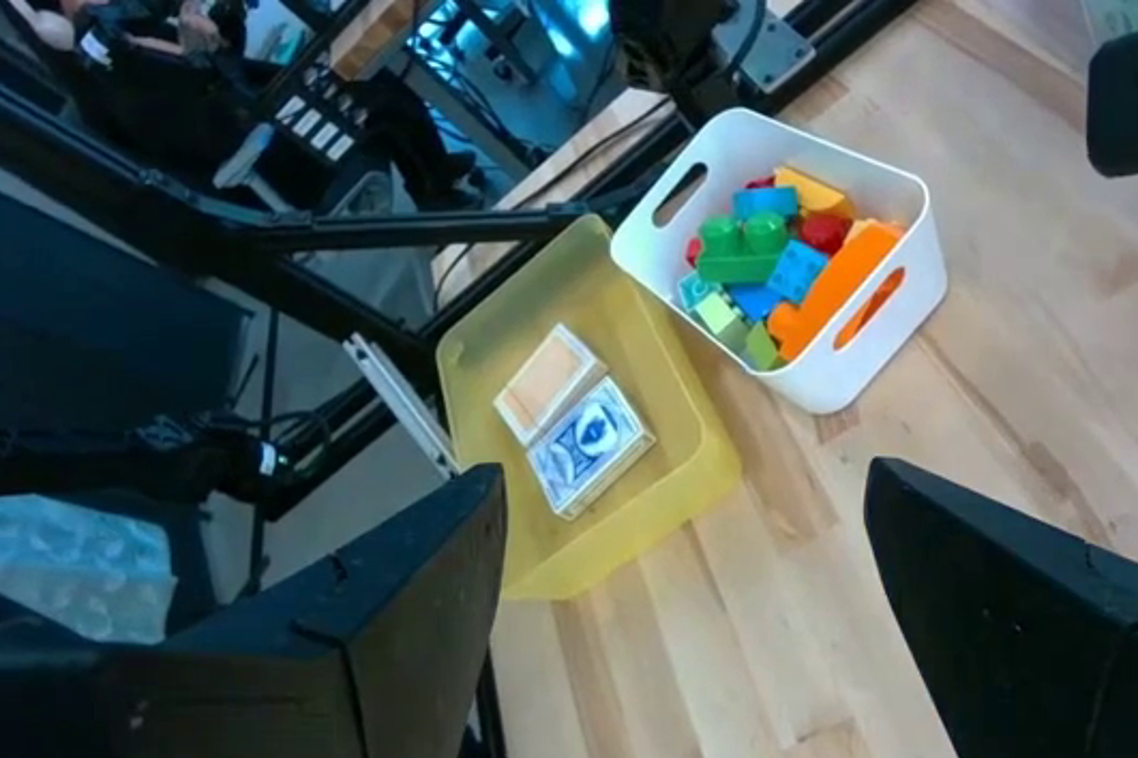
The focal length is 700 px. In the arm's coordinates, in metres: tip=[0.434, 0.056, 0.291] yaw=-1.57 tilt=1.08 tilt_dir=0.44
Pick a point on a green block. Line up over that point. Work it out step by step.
Green block: at (716, 313)
Going straight down, the gripper lands at: (1074, 704)
Offset right in the image ≈ -0.137 m
Offset up in the image ≈ 0.249 m
Image right, in the arm's axes = (cos(yaw), sin(yaw)) = (cos(-1.57), sin(-1.57)) = (0.001, -1.000)
Image up, in the arm's axes = (-sin(yaw), cos(yaw)) = (1.000, 0.001)
Move = offset right × image right + offset up × image up = -0.137 × (0.001, -1.000) + 0.249 × (1.000, 0.001) = (0.249, 0.137) m
New position = tip + move = (0.434, 0.056) + (0.249, 0.137) = (0.683, 0.193) m
Distance to move = √(0.249² + 0.137²) = 0.284 m
Already lined up (within 0.02 m)? 0.284 ≥ 0.02, so no
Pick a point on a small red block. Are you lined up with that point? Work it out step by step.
Small red block: at (821, 228)
Going straight down, the gripper lands at: (1074, 704)
Offset right in the image ≈ -0.055 m
Offset up in the image ≈ 0.281 m
Image right, in the arm's axes = (cos(yaw), sin(yaw)) = (cos(-1.57), sin(-1.57)) = (0.001, -1.000)
Image up, in the arm's axes = (-sin(yaw), cos(yaw)) = (1.000, 0.001)
Move = offset right × image right + offset up × image up = -0.055 × (0.001, -1.000) + 0.281 × (1.000, 0.001) = (0.281, 0.055) m
New position = tip + move = (0.434, 0.056) + (0.281, 0.055) = (0.715, 0.111) m
Distance to move = √(0.281² + 0.055²) = 0.286 m
Lined up (within 0.02 m)? 0.286 ≥ 0.02, so no
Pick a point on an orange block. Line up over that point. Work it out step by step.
Orange block: at (794, 322)
Going straight down, the gripper lands at: (1074, 704)
Offset right in the image ≈ -0.079 m
Offset up in the image ≈ 0.210 m
Image right, in the arm's axes = (cos(yaw), sin(yaw)) = (cos(-1.57), sin(-1.57)) = (0.001, -1.000)
Image up, in the arm's axes = (-sin(yaw), cos(yaw)) = (1.000, 0.001)
Move = offset right × image right + offset up × image up = -0.079 × (0.001, -1.000) + 0.210 × (1.000, 0.001) = (0.210, 0.079) m
New position = tip + move = (0.434, 0.056) + (0.210, 0.079) = (0.644, 0.135) m
Distance to move = √(0.210² + 0.079²) = 0.224 m
Already lined up (within 0.02 m)? 0.224 ≥ 0.02, so no
